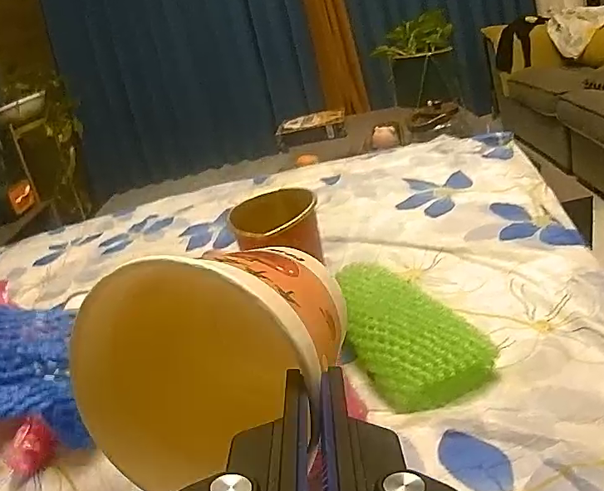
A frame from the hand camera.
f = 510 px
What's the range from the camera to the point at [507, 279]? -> 0.35 m.
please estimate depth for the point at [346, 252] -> 0.44 m.
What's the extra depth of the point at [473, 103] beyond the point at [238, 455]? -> 3.13 m.
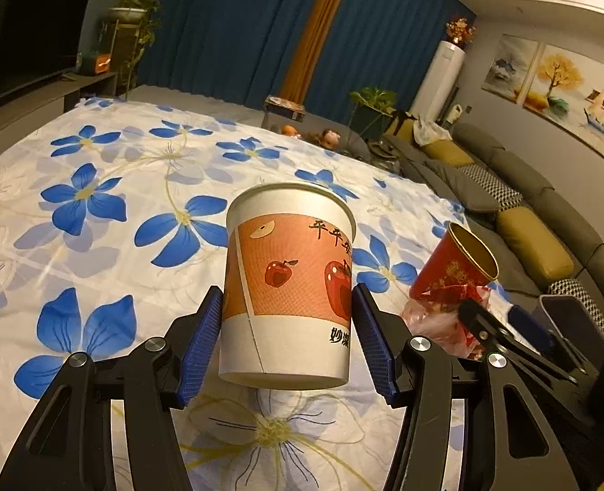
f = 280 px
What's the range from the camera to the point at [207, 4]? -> 1.98 m.
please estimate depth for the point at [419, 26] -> 2.29 m.
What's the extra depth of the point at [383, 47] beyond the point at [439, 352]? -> 2.41 m.
